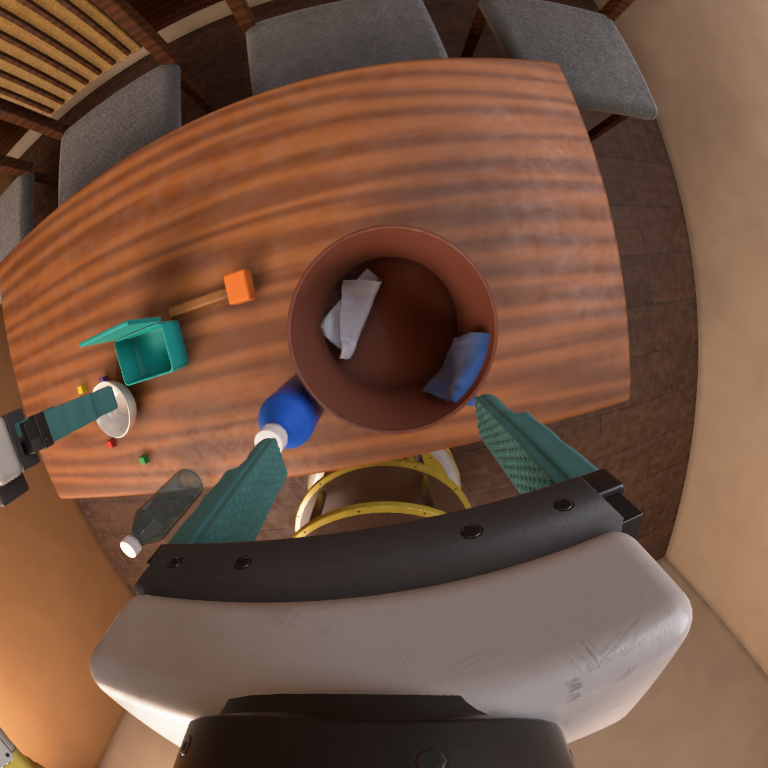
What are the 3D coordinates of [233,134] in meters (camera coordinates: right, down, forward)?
(-0.275, -0.455, 0.463)

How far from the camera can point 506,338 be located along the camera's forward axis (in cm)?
55.8

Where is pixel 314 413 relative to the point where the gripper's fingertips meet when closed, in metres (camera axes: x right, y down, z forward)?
(-0.086, 0.009, 0.250)

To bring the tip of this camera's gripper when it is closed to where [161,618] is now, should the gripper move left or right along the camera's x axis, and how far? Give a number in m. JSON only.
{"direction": "left", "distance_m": 0.041}

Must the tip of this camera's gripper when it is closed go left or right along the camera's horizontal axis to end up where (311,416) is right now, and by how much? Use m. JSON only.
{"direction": "left", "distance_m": 0.088}

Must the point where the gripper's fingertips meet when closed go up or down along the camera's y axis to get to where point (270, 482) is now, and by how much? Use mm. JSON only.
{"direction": "down", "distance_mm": 20}

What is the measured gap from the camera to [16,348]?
1.792 feet

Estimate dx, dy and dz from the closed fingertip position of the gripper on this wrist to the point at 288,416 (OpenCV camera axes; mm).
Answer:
(-110, 9, 211)

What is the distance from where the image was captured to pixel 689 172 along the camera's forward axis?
0.968m

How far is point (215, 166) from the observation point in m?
0.477

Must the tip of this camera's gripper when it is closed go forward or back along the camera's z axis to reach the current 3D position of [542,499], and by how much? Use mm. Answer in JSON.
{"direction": "back", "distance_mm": 117}

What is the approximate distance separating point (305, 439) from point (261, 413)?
65 mm

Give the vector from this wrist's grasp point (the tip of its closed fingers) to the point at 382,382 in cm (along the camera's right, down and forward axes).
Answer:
(0.1, -3.2, 38.7)

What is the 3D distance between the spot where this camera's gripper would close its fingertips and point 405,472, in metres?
0.795

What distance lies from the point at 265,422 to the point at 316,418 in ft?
0.241

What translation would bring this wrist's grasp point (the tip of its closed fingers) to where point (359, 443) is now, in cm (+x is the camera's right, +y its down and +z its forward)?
(-4.0, 7.7, 41.8)

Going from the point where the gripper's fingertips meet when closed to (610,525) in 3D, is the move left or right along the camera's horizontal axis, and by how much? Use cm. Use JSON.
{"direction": "right", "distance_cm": 4.7}

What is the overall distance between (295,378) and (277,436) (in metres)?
0.161

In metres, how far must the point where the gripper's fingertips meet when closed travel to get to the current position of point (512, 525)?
0.126

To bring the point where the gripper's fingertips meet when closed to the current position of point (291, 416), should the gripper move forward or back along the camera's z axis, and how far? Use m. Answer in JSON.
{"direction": "forward", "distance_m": 0.214}
